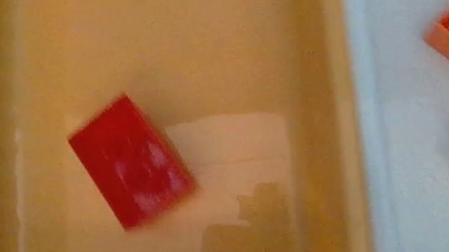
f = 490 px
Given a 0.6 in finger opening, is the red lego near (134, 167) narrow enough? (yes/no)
no
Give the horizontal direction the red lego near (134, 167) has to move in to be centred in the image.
right
